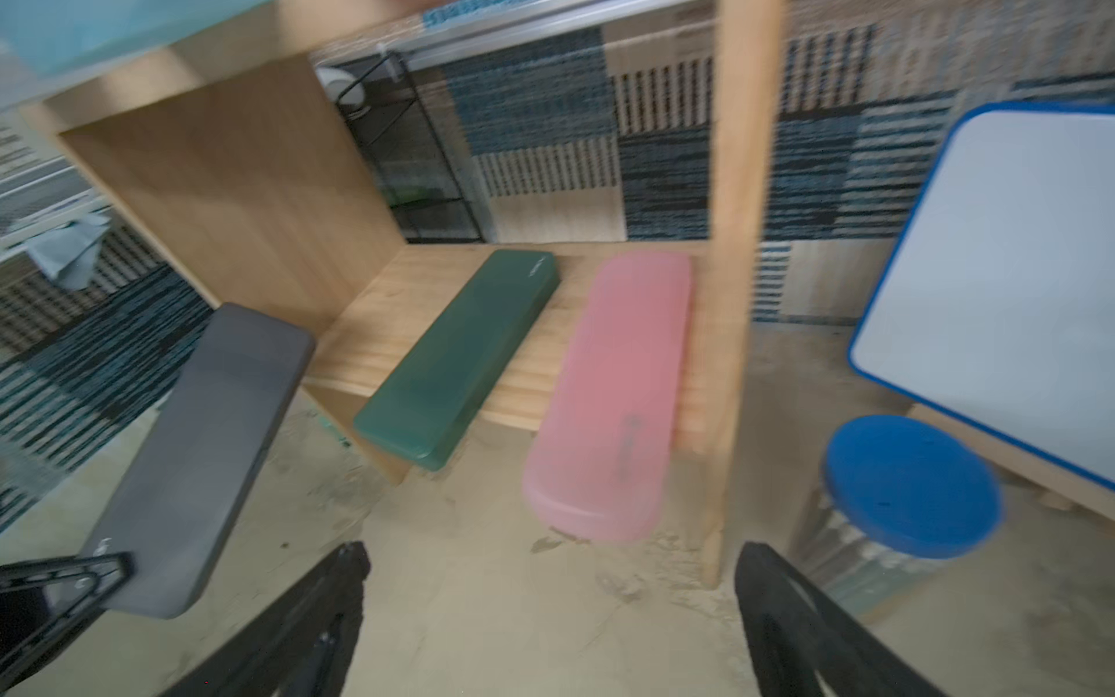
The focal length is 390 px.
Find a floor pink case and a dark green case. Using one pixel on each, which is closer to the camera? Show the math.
Floor pink case: at (598, 460), depth ≈ 21.1 cm
Dark green case: at (424, 405), depth ≈ 27.0 cm
Comparison: 21.1 < 27.0
Answer: floor pink case
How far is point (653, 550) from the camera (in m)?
0.394
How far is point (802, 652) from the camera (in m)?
0.073
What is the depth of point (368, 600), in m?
0.425
